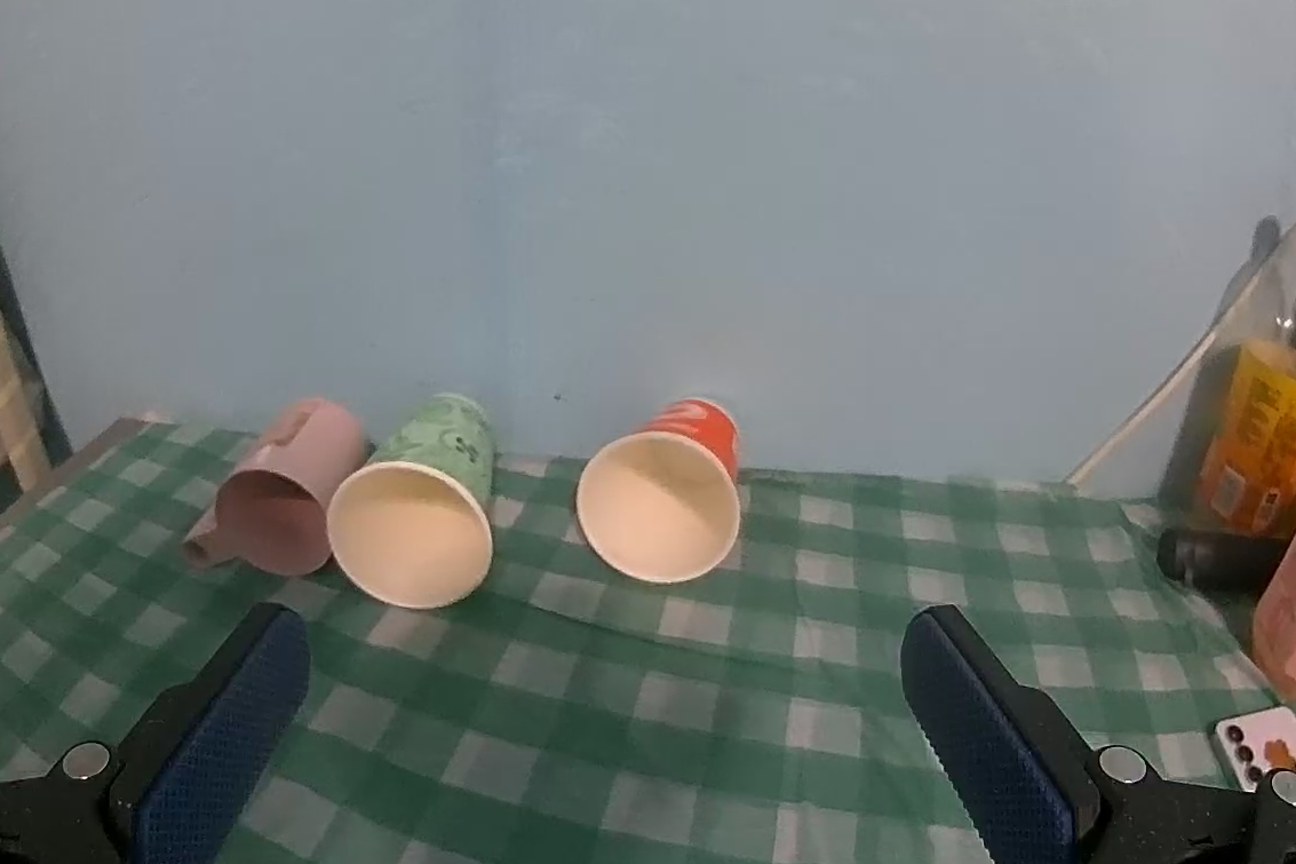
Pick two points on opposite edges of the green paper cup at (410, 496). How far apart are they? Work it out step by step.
Actual size ≈ 10.3 cm
Endpoints: (408, 606), (412, 417)
Apparent size = √((412 − 408)² + (606 − 417)²) = 189 px
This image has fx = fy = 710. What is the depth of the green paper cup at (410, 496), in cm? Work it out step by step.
Depth = focal length × actual size / apparent size = 710 × 10.3 / 189 = 38.7 cm
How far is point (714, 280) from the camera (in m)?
0.42
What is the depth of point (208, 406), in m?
0.52
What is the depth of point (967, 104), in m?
0.34
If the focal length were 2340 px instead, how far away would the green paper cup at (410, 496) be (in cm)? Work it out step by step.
Depth = focal length × actual size / apparent size = 2340 × 10.3 / 189 = 127.5 cm
